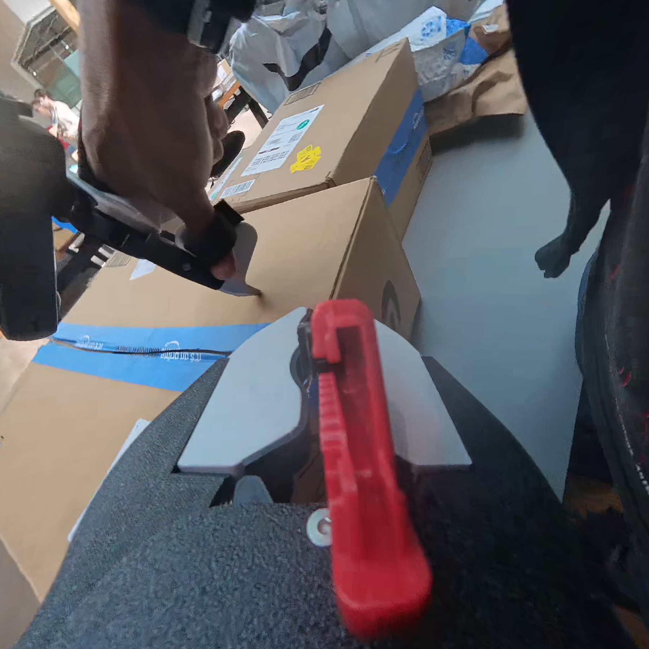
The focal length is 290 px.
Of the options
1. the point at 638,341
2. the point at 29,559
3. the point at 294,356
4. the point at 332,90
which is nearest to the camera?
the point at 294,356

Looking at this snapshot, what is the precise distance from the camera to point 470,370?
0.352 metres

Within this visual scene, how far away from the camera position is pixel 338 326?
74 mm

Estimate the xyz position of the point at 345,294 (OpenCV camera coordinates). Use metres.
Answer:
(0.018, -0.024, 0.239)

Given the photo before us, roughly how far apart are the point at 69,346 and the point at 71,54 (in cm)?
746.4

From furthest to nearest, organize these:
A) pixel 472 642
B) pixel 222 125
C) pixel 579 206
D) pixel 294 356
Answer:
pixel 222 125
pixel 579 206
pixel 294 356
pixel 472 642

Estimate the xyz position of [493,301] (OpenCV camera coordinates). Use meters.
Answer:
(0.226, -0.029, 0.384)

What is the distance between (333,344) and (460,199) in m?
0.545

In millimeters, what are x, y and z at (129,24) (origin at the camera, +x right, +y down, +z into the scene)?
(-84, -130, 129)

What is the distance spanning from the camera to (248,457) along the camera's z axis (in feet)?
0.210

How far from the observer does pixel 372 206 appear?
0.929ft

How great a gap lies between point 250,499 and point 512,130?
2.344 feet

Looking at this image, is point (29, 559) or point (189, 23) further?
point (29, 559)

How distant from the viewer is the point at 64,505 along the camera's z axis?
0.871 feet

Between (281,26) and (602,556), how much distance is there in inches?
35.27

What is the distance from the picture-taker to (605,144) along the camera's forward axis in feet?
0.476

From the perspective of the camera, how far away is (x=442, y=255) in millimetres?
463

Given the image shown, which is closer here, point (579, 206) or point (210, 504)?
point (210, 504)

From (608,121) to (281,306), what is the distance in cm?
22.4

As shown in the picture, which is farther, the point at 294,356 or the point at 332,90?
the point at 332,90

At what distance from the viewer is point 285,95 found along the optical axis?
0.750 m

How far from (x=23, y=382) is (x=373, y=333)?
0.634 m

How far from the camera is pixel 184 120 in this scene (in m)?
0.160
